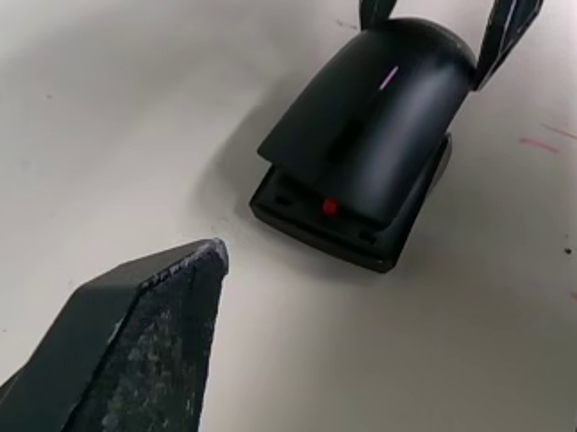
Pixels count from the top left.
How far off is the point at column 236, row 31 from whoever took this picture, in cm?
=> 35 cm
In this picture, how far from the camera is the point at column 90, row 320, in cm?
=> 7 cm
From this vantage point, how far off is the point at column 225, row 199, in cm?
=> 27 cm
